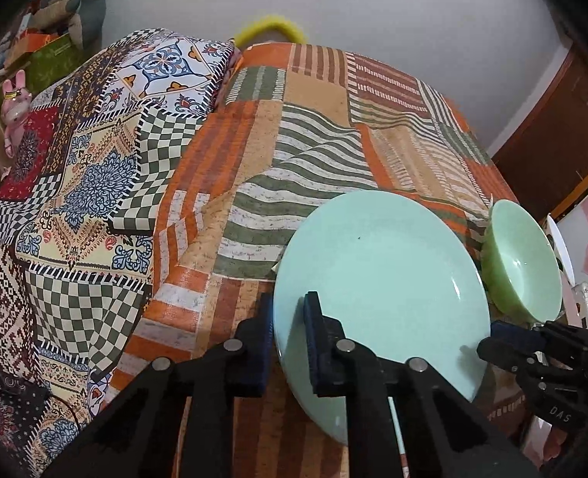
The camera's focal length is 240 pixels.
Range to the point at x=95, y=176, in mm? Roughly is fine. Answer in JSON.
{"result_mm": 225}

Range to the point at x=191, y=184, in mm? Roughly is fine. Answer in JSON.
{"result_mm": 215}

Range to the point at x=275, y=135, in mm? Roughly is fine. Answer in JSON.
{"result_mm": 267}

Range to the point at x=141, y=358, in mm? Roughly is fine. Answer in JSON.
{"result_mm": 102}

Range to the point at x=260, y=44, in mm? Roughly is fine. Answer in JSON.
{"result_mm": 421}

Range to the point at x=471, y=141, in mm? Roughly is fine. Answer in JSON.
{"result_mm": 395}

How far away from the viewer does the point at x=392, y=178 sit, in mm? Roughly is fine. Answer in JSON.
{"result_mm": 233}

